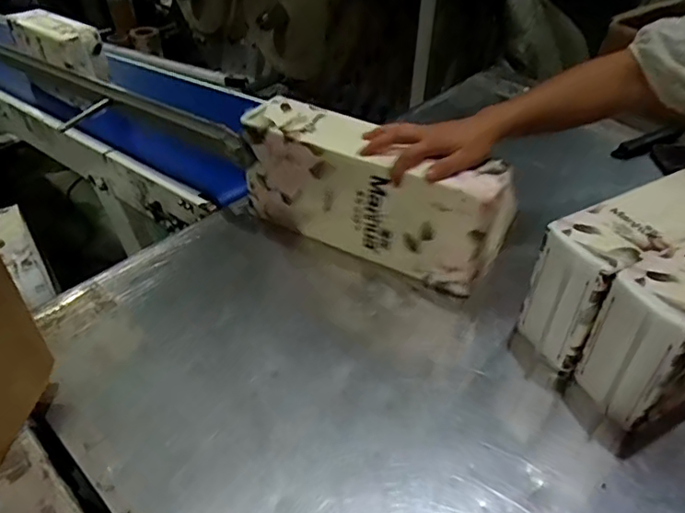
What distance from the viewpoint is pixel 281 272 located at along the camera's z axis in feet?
2.623

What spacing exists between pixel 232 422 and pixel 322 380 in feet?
0.342

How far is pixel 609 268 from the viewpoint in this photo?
52.3cm

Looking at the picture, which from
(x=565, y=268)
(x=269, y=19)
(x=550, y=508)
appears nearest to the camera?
(x=550, y=508)

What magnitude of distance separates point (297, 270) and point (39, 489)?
41.5cm

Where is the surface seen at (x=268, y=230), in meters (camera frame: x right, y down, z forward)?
(-0.108, -0.038, 0.801)

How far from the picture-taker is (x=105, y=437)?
55.3 cm

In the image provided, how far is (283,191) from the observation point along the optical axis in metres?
0.757

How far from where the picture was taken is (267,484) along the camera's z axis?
0.524 metres

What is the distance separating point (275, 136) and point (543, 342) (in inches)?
16.26

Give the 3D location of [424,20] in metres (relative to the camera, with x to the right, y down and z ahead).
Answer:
(0.235, -0.673, 1.563)

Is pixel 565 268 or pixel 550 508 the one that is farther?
pixel 565 268

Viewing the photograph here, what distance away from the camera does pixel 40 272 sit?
125.1 cm

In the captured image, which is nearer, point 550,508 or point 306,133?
point 550,508

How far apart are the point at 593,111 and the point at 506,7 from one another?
3.767ft

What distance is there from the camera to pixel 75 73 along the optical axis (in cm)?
107.8

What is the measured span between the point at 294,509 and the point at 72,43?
3.316 feet

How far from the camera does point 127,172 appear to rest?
3.233ft

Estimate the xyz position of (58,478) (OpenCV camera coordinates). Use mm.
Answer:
(-254, 199, 490)

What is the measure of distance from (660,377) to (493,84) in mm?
772

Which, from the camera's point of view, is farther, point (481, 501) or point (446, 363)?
point (446, 363)

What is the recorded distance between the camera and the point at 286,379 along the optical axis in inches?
23.85

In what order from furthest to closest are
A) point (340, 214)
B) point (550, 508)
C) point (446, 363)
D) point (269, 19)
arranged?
point (269, 19), point (340, 214), point (446, 363), point (550, 508)
